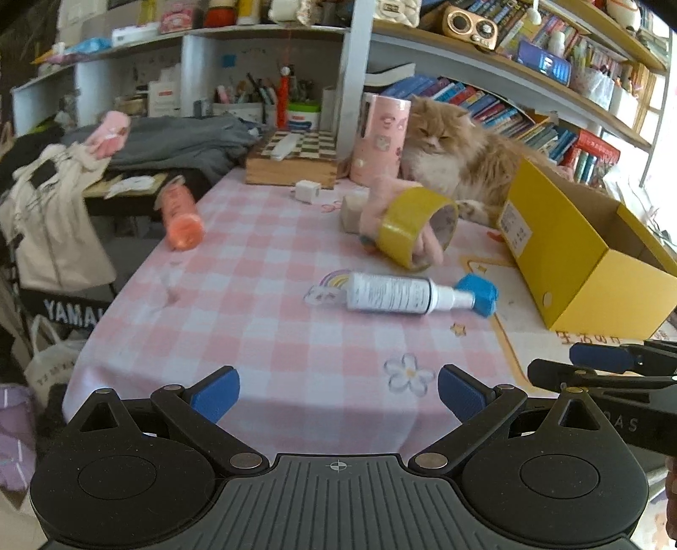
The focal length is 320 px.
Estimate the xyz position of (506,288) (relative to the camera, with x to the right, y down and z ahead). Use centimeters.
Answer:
(19.3, -0.3, 33.1)

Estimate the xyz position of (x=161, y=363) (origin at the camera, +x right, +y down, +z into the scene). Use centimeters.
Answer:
(-12.9, 5.2, 19.9)

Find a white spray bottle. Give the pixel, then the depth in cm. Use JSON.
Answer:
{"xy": [391, 292], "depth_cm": 25.3}

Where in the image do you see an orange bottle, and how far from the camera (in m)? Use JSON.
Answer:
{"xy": [180, 215], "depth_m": 0.287}

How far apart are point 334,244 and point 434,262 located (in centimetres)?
11.2

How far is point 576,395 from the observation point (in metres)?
0.074

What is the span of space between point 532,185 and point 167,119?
2.233 feet

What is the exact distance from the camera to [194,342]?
22.0 centimetres

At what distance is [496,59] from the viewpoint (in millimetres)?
490

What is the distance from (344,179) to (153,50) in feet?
2.788

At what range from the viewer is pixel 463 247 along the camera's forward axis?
1.291 feet

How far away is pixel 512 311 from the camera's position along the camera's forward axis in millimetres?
301

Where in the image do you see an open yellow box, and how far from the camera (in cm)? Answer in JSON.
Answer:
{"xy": [588, 275], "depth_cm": 22.7}

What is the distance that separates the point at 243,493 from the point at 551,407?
0.083 metres

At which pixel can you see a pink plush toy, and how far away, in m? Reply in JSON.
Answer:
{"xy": [427, 248], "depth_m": 0.308}

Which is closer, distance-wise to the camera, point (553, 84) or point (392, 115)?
point (392, 115)

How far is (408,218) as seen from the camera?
28.7 centimetres

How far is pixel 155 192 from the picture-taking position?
39.7cm

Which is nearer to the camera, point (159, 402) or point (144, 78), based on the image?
point (159, 402)

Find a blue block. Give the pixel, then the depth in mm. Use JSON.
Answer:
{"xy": [480, 294], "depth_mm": 279}

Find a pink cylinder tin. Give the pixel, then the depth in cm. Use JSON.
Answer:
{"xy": [381, 139], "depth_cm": 46.0}

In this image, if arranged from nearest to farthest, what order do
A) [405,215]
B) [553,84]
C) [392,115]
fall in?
[405,215] < [392,115] < [553,84]

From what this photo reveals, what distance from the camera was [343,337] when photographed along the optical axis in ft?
0.806
